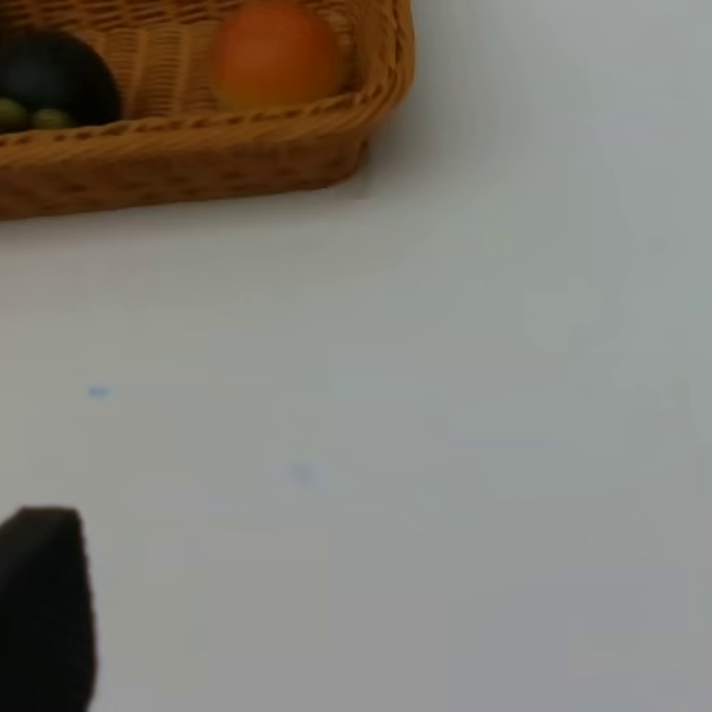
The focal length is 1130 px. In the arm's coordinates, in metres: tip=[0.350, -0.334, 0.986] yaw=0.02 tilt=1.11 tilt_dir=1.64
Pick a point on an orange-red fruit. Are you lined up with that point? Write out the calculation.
Orange-red fruit: at (279, 57)
Where the gripper would land if it went straight down: below the image
Offset right in the image ≈ -0.102 m
Offset up in the image ≈ 0.376 m
Image right, in the arm's axes = (cos(yaw), sin(yaw)) = (cos(0.02), sin(0.02)) = (1.000, 0.020)
Image up, in the arm's axes = (-sin(yaw), cos(yaw)) = (-0.020, 1.000)
Move = offset right · image right + offset up · image up = -0.102 · (1.000, 0.020) + 0.376 · (-0.020, 1.000) = (-0.110, 0.374) m
New position = tip + move = (0.350, -0.334) + (-0.110, 0.374) = (0.240, 0.040) m
Distance to move = √((-0.110)² + 0.374²) = 0.390 m
Lined up (within 0.02 m)? 0.390 ≥ 0.02, so no
